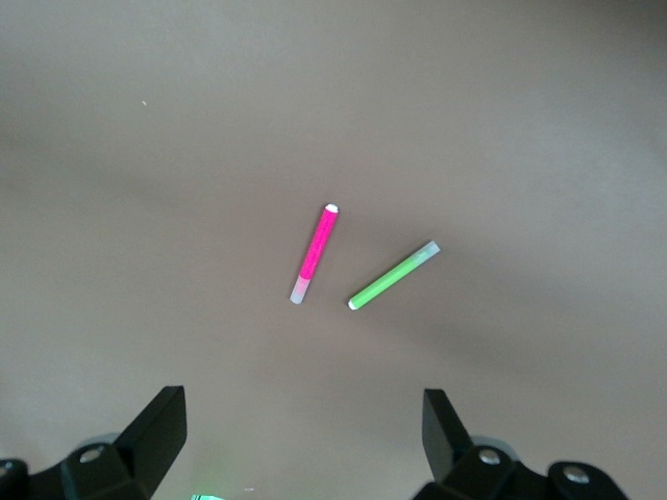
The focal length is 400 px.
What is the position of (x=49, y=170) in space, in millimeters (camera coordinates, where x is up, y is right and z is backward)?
(94, -331, -461)

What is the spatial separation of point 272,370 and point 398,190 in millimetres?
296

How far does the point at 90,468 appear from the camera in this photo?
10.0 cm

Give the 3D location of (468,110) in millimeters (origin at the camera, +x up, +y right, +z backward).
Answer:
(154, 145, -440)

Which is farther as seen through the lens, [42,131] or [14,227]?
[14,227]

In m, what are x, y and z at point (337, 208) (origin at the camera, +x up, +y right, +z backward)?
(0.050, 0.001, -0.469)

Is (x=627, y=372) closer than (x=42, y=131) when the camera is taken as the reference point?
No

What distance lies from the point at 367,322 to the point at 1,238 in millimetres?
464

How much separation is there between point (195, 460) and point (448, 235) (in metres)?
0.501

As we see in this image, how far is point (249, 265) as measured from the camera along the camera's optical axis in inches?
19.70

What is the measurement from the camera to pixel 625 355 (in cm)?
54.6

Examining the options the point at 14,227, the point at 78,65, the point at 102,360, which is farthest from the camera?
the point at 102,360

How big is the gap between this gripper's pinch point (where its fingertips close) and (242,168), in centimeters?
34.8

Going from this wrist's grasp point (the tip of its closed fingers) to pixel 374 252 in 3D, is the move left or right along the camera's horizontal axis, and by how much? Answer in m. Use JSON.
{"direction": "right", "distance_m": 0.058}

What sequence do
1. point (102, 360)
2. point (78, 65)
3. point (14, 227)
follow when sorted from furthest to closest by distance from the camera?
point (102, 360), point (14, 227), point (78, 65)

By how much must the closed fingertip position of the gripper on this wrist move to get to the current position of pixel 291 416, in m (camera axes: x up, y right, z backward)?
(-0.177, -0.054, -0.415)

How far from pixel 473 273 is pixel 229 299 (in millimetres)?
310

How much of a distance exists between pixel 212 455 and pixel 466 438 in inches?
23.44

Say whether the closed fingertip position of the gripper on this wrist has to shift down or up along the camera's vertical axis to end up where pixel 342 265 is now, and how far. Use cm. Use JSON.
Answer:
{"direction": "up", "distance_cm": 4.3}

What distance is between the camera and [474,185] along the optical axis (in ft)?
1.534

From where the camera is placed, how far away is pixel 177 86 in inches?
16.98

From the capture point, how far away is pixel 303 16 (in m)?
0.409

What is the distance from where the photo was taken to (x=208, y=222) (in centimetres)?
48.2

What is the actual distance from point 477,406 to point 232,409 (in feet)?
1.150

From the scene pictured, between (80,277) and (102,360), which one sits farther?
(102,360)

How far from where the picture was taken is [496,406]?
1.882 feet

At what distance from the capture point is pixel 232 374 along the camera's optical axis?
555 millimetres
